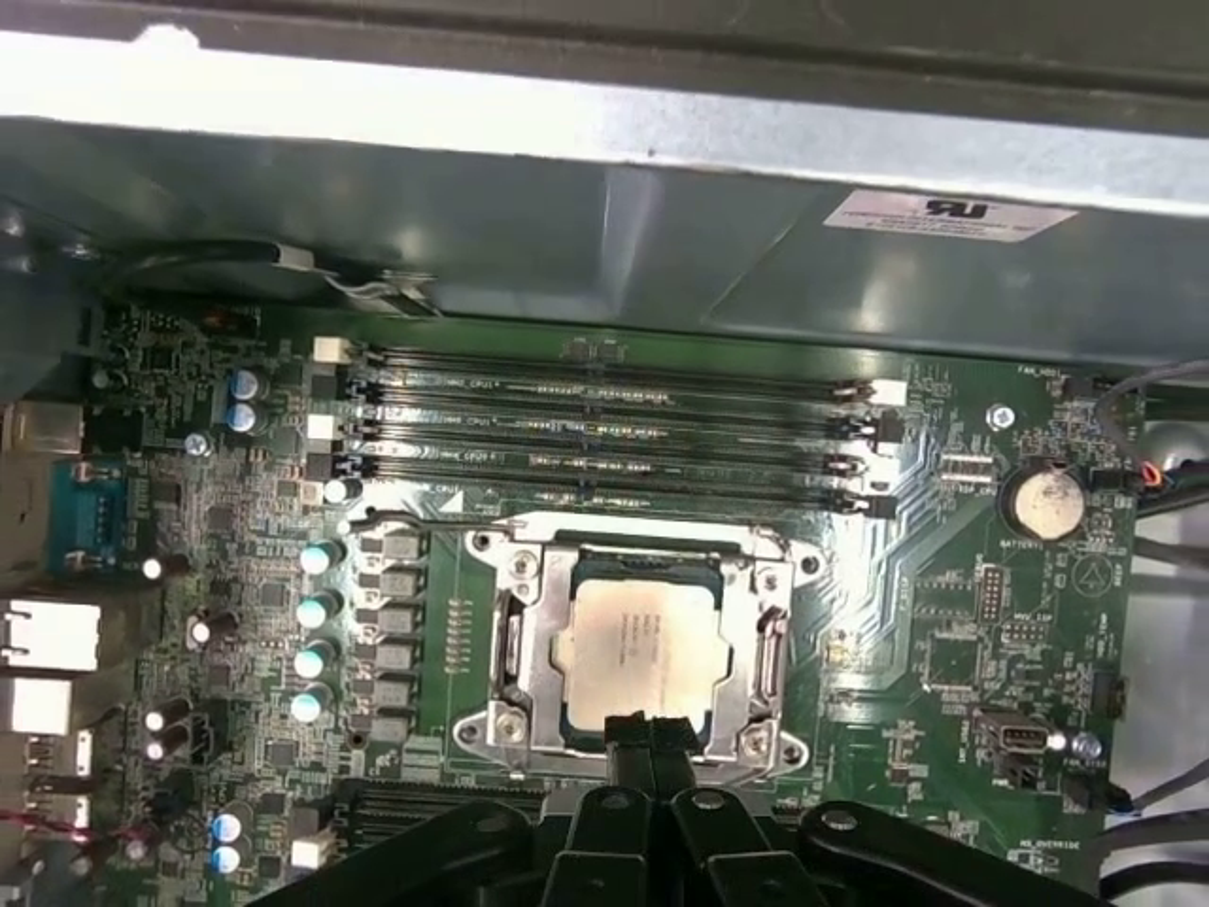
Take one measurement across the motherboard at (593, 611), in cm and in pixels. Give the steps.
True span ≈ 28.7 cm
Endpoints: (147, 606), (1124, 618)
Apparent span = √((1124 - 147)² + (618 - 606)²) = 977 px
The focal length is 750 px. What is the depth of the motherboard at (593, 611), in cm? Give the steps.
Distance = focal length · true span / apparent span = 750 · 28.7 / 977 = 22.0 cm
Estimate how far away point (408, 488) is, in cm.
21.6
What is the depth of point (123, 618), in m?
0.197
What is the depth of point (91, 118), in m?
0.064
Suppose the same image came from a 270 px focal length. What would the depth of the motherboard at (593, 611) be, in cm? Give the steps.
Distance = focal length · true span / apparent span = 270 · 28.7 / 977 = 7.9 cm
